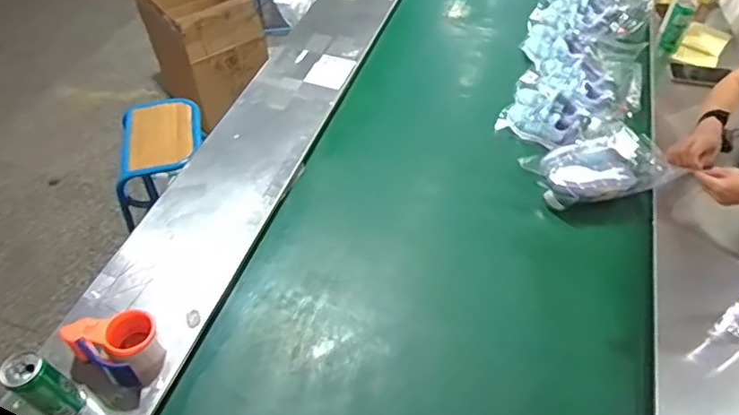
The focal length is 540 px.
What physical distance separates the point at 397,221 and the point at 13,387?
2.394 ft

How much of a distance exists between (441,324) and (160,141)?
1.094m

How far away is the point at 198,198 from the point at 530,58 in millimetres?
988

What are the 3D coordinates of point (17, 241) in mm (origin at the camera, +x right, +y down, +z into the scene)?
(-1245, 122, 1965)

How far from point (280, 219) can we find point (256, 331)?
0.265 meters

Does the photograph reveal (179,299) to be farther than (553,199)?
No

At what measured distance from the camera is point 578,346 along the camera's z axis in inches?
39.13

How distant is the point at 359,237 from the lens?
3.775 feet

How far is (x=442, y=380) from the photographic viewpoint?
95.1 cm

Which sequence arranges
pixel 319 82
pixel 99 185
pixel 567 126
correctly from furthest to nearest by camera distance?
pixel 99 185 → pixel 319 82 → pixel 567 126

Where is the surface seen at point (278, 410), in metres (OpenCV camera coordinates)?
(-0.153, 0.341, 0.907)

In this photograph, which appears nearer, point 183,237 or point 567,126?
point 183,237

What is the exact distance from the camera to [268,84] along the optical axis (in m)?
1.458

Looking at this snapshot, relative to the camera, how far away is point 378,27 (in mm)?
1663

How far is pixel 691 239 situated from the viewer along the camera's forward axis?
3.711 ft

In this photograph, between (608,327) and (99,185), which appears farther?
(99,185)

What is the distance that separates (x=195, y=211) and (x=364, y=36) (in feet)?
2.598

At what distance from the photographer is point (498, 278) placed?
109.2 centimetres

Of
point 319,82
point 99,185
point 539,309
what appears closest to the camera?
point 539,309

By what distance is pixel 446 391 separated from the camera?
0.940m

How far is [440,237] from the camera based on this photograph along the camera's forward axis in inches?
45.35

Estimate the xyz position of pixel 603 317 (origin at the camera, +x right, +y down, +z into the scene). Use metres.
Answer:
(0.453, 0.214, 1.015)

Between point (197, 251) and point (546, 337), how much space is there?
0.701 meters
